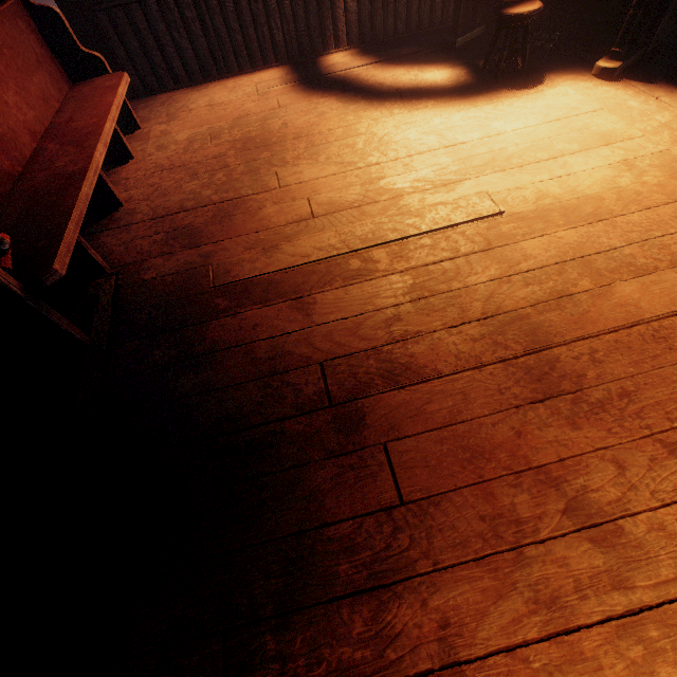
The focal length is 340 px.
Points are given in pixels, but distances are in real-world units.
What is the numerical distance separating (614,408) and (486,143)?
229 cm

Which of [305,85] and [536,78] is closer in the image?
[536,78]

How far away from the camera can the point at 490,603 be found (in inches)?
46.3

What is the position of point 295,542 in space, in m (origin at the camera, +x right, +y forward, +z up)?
(-0.17, 1.35, -0.81)

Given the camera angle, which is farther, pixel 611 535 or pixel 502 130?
pixel 502 130

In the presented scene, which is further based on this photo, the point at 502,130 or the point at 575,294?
the point at 502,130

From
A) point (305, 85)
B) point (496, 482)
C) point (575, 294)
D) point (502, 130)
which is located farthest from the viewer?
point (305, 85)

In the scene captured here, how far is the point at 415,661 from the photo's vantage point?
3.67 feet

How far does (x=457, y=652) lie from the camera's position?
1119 millimetres

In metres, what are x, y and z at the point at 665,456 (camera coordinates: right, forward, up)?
(1.32, 1.36, -0.48)

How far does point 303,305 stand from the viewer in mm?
2031

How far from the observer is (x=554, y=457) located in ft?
4.62

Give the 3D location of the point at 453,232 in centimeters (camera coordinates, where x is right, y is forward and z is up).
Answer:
(76, 223, 70)

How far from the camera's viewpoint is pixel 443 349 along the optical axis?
5.72 ft

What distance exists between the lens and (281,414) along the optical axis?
166 centimetres

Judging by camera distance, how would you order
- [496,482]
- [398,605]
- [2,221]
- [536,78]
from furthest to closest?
[536,78] > [2,221] > [496,482] > [398,605]

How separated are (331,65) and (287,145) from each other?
1.81 metres

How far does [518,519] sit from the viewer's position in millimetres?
1303

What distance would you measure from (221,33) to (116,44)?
116 centimetres

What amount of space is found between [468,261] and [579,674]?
1.82m

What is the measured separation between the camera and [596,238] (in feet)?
6.73

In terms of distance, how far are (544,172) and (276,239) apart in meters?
2.00

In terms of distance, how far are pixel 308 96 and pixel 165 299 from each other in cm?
290
